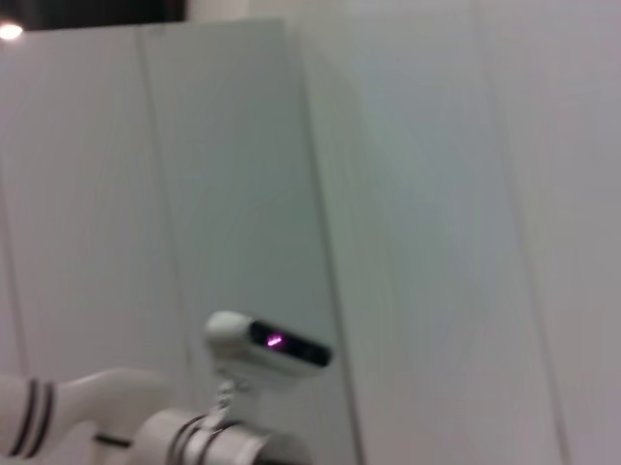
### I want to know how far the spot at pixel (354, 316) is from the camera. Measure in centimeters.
Depth: 122.8 cm.

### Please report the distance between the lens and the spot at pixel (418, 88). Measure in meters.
That's 0.793 m.

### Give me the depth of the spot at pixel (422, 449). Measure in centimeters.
I'd estimate 97.4 cm.

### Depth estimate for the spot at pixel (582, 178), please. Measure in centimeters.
The camera is 54.5 cm from the spot at pixel (582, 178).

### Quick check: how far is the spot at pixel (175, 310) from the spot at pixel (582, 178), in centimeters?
About 103.9 cm apart.

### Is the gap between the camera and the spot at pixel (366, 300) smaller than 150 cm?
yes

